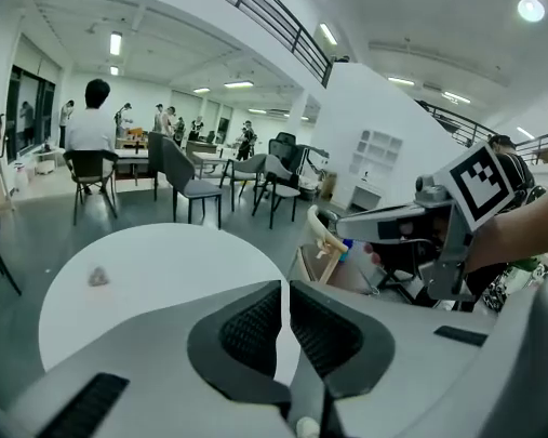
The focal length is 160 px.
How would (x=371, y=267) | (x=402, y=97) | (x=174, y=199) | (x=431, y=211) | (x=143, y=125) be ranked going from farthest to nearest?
(x=143, y=125)
(x=402, y=97)
(x=371, y=267)
(x=174, y=199)
(x=431, y=211)

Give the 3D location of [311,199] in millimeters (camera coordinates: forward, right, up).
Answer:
(3428, 815, 415)

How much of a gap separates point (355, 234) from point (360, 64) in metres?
5.356

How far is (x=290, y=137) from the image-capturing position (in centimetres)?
246.0

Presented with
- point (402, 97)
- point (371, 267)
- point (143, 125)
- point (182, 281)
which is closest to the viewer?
point (182, 281)

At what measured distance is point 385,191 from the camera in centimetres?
316.1

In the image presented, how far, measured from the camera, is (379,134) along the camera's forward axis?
9.934 feet

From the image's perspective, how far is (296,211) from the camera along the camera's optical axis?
106.37 inches

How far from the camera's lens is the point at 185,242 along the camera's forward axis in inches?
17.18

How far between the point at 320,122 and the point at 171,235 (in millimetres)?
4743

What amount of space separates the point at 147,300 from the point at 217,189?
1.332 metres

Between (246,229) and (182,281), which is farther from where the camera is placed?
(246,229)

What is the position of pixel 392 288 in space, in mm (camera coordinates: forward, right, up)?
(1452, 1249, -779)

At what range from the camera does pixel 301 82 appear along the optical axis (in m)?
2.967

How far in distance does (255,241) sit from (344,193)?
2790mm

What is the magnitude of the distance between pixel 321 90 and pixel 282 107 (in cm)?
139.4

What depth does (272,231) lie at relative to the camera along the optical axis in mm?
1950

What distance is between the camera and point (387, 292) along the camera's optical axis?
138.4 cm

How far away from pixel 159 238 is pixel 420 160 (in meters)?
4.280

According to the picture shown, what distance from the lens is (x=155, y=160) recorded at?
1.450 meters

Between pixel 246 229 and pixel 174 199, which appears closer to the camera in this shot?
pixel 174 199

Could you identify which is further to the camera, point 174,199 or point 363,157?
point 363,157

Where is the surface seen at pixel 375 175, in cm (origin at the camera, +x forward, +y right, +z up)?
(327.9, 235.5, 96.9)
